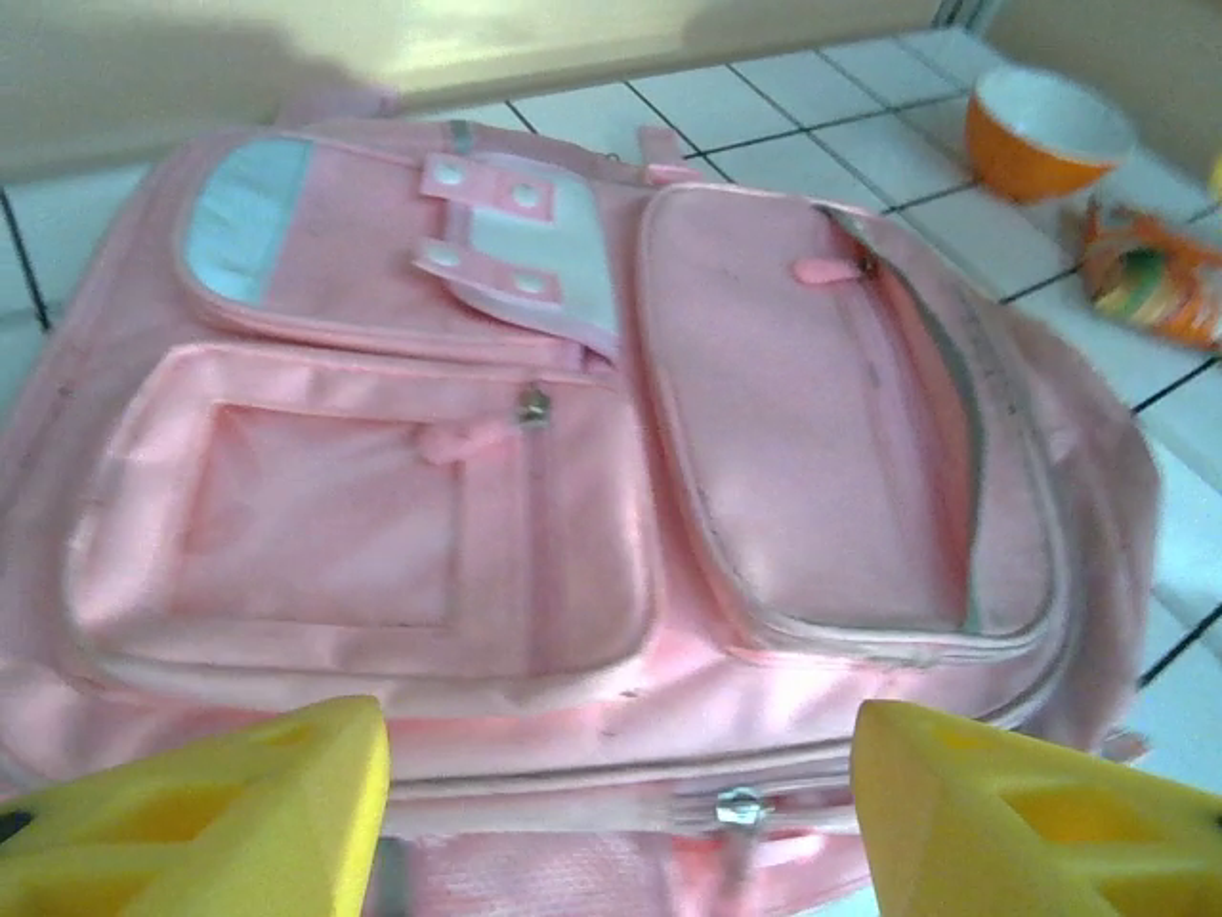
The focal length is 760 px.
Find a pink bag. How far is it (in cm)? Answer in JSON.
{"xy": [621, 469], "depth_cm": 24.6}
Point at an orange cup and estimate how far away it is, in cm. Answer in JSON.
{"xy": [1045, 119], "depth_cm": 56.7}
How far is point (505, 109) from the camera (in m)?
0.514
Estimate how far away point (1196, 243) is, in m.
0.495
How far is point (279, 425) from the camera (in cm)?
23.6
